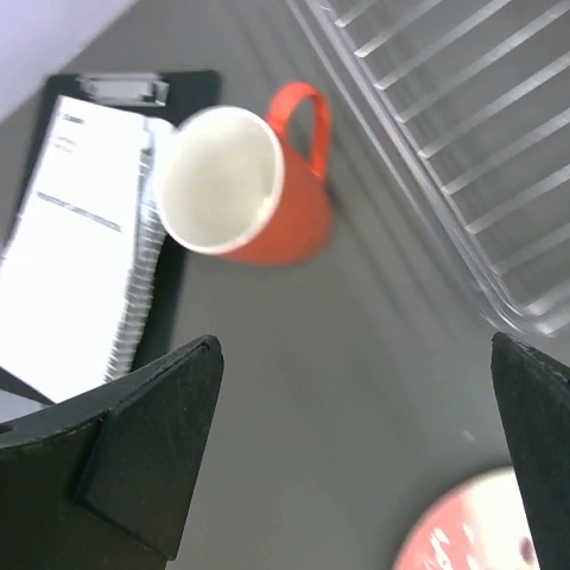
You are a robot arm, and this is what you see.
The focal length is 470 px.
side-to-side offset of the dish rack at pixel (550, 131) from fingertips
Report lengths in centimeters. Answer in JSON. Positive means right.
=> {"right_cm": 12.5}
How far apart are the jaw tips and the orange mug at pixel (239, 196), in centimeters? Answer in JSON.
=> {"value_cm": 21.4}
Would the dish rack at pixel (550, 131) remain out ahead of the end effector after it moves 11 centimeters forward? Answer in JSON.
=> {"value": true}
